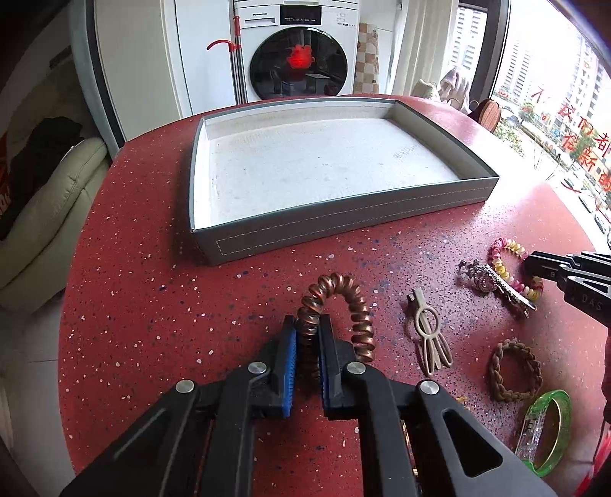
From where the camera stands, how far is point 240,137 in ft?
0.855

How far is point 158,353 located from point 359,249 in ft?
0.507

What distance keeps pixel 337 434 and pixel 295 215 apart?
0.418ft

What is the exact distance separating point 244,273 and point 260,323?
1.45 inches

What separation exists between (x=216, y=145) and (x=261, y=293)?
0.212 meters

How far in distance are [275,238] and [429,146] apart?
248 mm

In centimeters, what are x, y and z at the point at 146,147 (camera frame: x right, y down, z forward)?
(-26.2, -18.5, 28.2)

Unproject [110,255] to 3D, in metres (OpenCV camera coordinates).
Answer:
(-0.184, -0.006, 0.163)

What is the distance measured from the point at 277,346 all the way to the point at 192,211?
0.324 feet

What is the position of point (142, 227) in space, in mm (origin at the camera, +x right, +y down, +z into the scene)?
(-155, -32, 180)

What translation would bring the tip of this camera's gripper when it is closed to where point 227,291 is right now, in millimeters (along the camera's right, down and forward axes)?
(-52, -15, 15)

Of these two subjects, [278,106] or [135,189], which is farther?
[278,106]

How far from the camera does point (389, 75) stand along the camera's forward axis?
1.070 meters

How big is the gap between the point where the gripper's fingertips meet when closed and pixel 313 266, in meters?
0.042

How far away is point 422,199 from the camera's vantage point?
0.168m

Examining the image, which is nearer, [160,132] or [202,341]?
[202,341]

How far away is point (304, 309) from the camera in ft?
0.357

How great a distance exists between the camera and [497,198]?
0.708 feet

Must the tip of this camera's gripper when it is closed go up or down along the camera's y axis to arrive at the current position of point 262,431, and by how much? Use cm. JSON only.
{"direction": "down", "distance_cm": 5.4}

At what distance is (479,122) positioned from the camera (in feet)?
1.915

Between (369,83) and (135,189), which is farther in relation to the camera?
(369,83)

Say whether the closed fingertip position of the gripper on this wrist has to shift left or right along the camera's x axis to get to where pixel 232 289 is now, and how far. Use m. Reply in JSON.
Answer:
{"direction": "left", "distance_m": 0.049}

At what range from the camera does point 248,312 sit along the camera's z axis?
138 mm

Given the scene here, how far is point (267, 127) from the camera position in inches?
10.81

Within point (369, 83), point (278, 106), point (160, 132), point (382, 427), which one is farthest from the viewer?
point (369, 83)

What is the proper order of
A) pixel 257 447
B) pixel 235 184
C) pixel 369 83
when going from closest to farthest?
1. pixel 257 447
2. pixel 235 184
3. pixel 369 83

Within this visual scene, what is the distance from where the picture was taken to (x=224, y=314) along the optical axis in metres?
0.137
